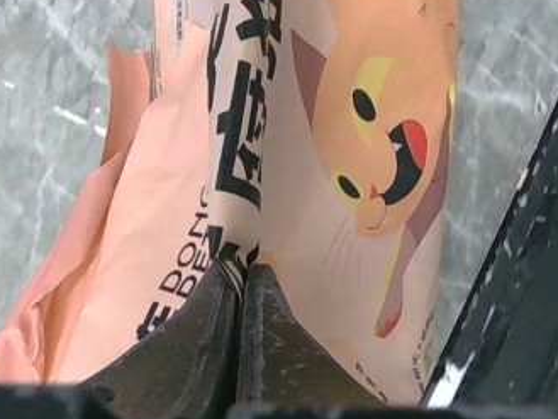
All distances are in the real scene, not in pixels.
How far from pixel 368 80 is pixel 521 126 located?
0.148m

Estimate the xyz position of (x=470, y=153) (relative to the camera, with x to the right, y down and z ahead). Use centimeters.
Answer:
(8.9, -2.6, 30.8)

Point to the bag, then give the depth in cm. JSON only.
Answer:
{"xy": [311, 41], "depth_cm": 17.3}

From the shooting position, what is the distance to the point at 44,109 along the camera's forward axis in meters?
0.316

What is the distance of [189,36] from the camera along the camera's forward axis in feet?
0.650

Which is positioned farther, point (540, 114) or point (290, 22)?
point (540, 114)

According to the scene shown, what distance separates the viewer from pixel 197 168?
0.180 metres

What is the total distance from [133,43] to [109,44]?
11 mm

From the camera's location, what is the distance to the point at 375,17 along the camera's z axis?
0.187 m

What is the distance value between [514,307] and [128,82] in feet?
0.672

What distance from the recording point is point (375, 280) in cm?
19.3

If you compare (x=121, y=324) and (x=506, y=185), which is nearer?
(x=121, y=324)

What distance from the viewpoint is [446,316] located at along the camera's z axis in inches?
11.84

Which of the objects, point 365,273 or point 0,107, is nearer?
point 365,273

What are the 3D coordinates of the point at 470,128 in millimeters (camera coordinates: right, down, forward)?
(89, -38, 309)

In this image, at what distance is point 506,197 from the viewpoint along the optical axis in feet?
1.003

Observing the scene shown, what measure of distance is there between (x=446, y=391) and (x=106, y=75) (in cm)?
21.5

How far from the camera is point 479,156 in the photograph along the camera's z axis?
308 mm
